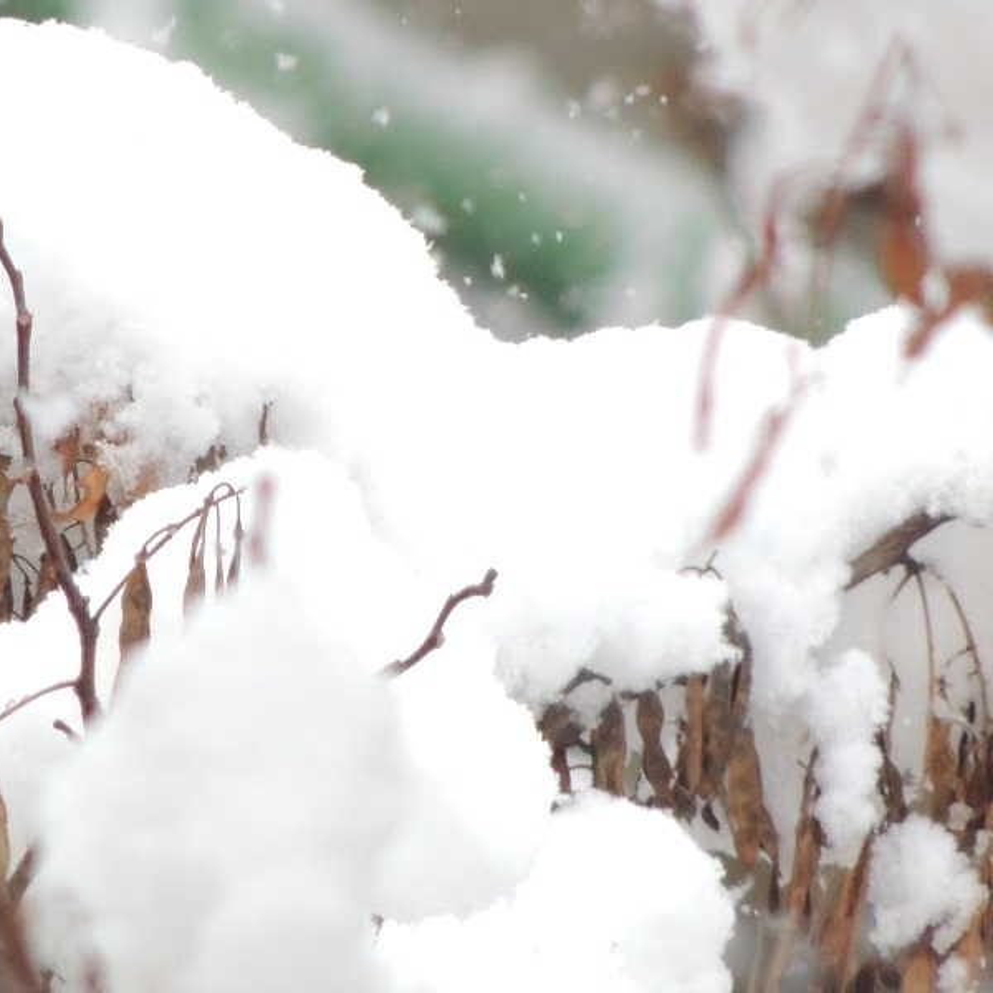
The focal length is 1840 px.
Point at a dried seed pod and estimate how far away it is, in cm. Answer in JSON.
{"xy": [747, 800], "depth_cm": 85.6}
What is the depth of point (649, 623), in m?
0.83
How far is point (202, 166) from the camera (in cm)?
88.9
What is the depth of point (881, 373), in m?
0.91
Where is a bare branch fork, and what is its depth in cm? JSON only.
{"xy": [33, 475], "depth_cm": 59.6}
